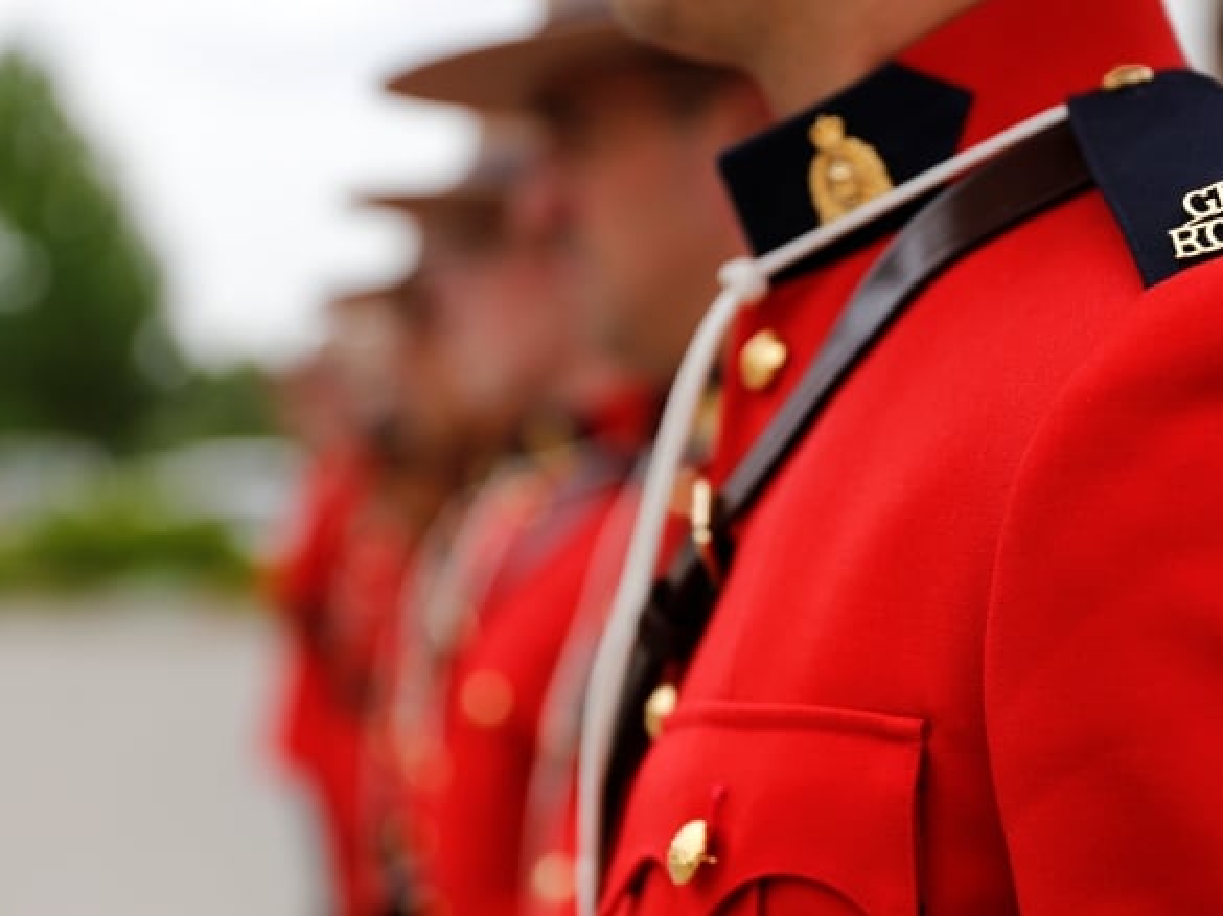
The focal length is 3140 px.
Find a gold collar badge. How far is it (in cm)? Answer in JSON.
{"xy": [843, 170], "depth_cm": 121.1}
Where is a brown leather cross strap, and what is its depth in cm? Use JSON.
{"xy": [837, 358], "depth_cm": 118.0}
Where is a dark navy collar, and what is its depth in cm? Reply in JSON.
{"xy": [868, 118], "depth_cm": 119.8}
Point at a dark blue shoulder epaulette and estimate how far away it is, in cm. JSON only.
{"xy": [1196, 172], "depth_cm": 108.4}
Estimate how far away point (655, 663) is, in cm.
128.4
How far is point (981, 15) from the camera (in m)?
1.188
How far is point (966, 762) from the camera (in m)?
1.057
